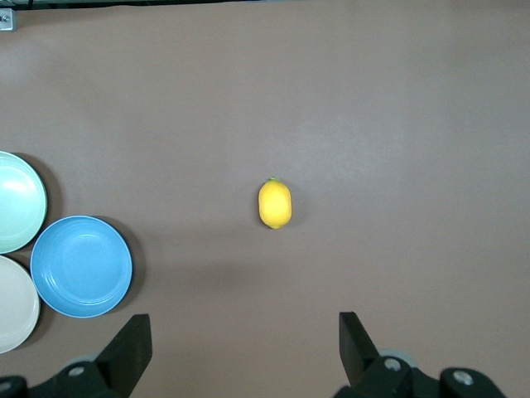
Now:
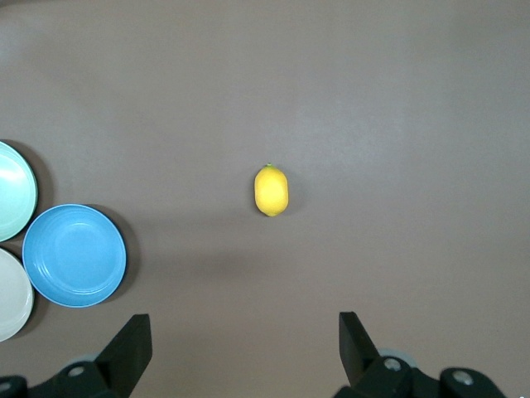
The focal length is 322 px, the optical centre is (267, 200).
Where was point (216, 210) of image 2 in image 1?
[221, 222]
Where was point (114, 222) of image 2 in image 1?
[121, 234]
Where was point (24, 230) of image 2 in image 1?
[32, 241]
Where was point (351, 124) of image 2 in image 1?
[352, 140]
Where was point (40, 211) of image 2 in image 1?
[49, 222]
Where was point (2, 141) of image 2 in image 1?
[15, 154]
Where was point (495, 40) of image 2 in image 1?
[489, 61]
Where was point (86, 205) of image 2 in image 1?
[94, 216]
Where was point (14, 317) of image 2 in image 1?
[20, 328]
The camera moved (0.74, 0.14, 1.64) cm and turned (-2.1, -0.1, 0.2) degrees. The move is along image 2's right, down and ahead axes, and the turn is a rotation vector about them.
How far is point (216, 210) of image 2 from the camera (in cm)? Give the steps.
Match in image 1: (221, 222)
Lens distortion: small
Without the rotation = (221, 222) rotated by (2.1, 0.1, -0.2) degrees = (222, 210)
Shift in x = 222 - 216 = 6 px, too small to triangulate
Estimated depth ~ 60.3 cm
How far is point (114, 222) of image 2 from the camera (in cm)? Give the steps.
Match in image 1: (121, 234)
Lens distortion: small
Without the rotation = (121, 234) rotated by (2.1, 0.1, -0.2) degrees = (122, 223)
Shift in x = 122 - 114 = 8 px, too small to triangulate
Estimated depth ~ 61.1 cm
